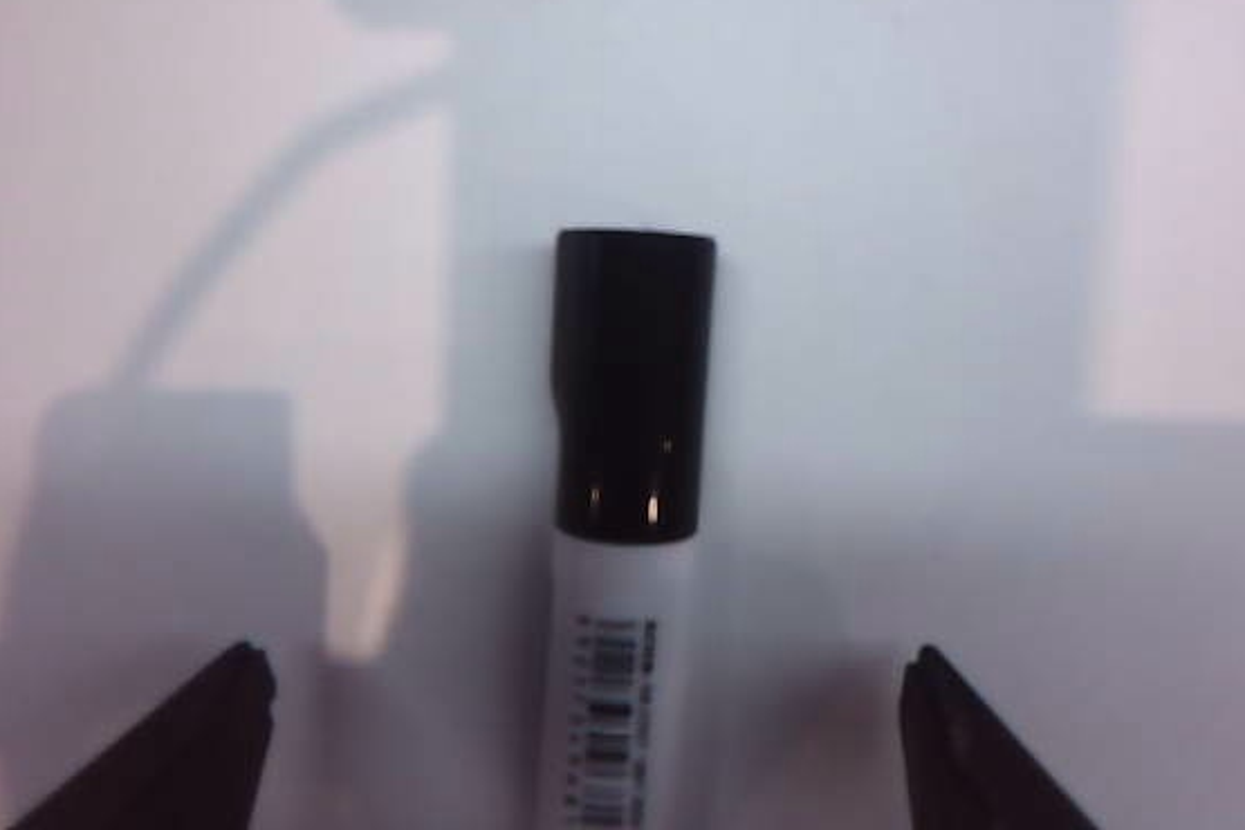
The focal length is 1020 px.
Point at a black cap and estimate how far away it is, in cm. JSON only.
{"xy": [633, 290], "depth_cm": 10.1}
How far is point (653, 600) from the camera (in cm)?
10.1
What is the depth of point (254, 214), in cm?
11.7
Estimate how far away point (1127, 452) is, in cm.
11.2
